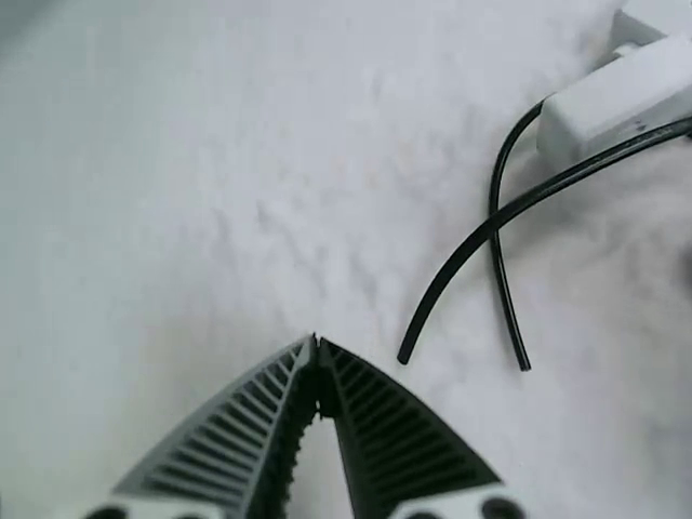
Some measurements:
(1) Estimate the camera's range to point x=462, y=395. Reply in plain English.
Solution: About 15.1 cm.
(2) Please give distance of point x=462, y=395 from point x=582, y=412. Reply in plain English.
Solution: approx 3.3 cm
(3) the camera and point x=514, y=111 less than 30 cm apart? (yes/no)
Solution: Yes
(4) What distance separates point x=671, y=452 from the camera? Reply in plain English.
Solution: That's 13.1 cm.
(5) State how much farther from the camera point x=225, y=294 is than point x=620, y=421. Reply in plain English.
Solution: 5.0 cm, approximately.
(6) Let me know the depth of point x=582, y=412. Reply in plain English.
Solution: Its depth is about 14.0 cm.
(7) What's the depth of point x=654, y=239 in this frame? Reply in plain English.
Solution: I'd say 14.5 cm.
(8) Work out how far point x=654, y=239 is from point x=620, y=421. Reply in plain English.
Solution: About 5.3 cm.
